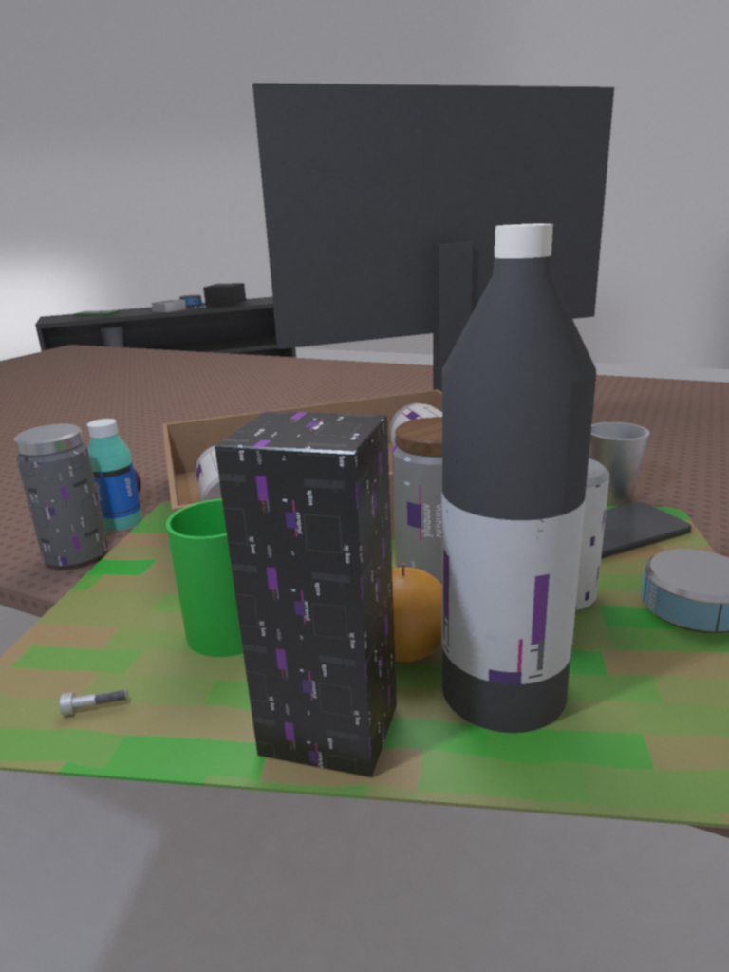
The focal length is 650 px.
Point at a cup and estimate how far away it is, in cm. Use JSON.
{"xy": [619, 457], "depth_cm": 71.9}
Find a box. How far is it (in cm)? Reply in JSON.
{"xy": [313, 583], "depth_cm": 35.7}
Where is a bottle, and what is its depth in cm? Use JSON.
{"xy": [514, 492], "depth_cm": 36.6}
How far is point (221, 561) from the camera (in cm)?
48.9
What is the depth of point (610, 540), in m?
0.655
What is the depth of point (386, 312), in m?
1.002
